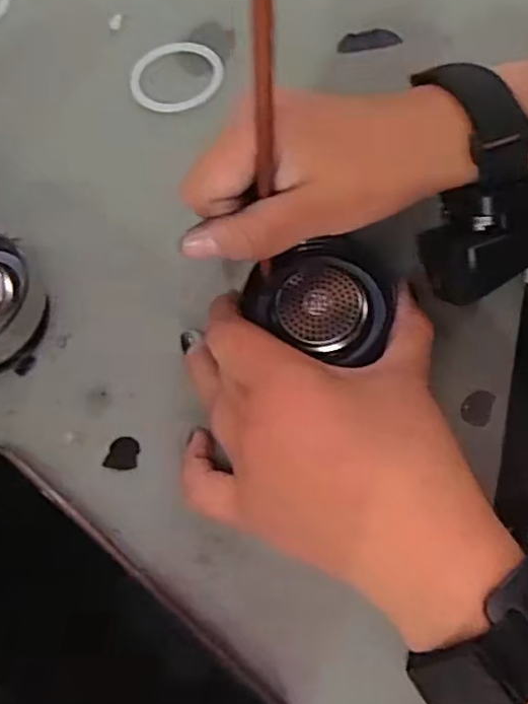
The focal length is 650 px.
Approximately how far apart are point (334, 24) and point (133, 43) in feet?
0.417

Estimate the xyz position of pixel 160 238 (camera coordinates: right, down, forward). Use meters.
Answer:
(-0.052, -0.059, 0.331)

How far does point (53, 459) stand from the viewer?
298mm

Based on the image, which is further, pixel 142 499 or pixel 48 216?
pixel 48 216

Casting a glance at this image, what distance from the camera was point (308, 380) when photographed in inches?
9.21

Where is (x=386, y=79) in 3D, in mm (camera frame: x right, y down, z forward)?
(75, -168, 376)

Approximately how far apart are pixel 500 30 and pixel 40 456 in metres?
0.344

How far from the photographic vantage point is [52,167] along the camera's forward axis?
366 mm

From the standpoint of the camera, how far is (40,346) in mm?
320

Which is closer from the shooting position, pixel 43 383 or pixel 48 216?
pixel 43 383

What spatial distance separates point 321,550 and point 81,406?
13.1 cm

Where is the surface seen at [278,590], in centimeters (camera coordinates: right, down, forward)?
(0.6, 8.9, 26.3)

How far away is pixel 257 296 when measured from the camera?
0.295 m

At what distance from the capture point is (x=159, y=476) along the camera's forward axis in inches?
11.42

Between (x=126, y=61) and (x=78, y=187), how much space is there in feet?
0.314

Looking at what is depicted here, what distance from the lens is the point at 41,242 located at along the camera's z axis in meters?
0.341

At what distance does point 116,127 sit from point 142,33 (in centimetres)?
7.2

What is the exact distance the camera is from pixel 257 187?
0.239 meters

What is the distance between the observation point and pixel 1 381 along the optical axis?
315 millimetres
